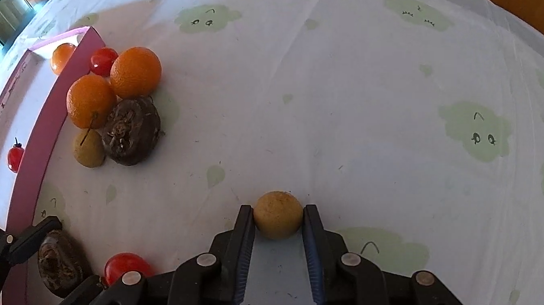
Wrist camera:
1. What's the minimum gripper opening that fits around the small tan round fruit at (277,211), in centimeters?
2.3 cm
2. Estimate the distance between the camera and the red tomato at (124,262). Give it in centimeters.
9.9 cm
